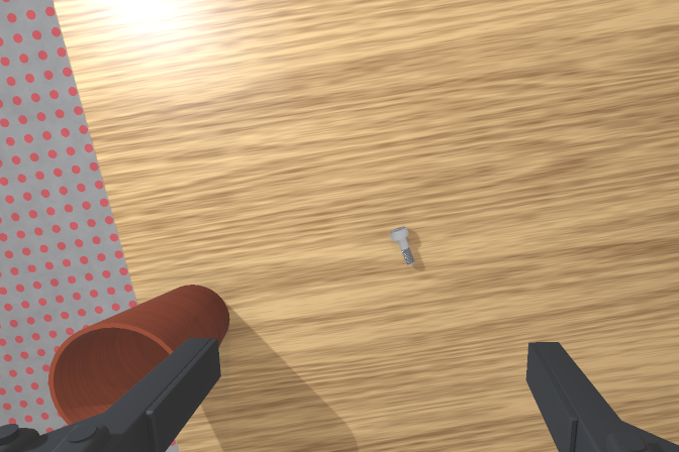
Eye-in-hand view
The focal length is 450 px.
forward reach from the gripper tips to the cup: 7.8 inches
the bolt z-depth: 14.8 inches
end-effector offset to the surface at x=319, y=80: 2.4 inches to the left / 3.9 inches up / 10.2 inches forward
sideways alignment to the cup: 8.2 inches to the left
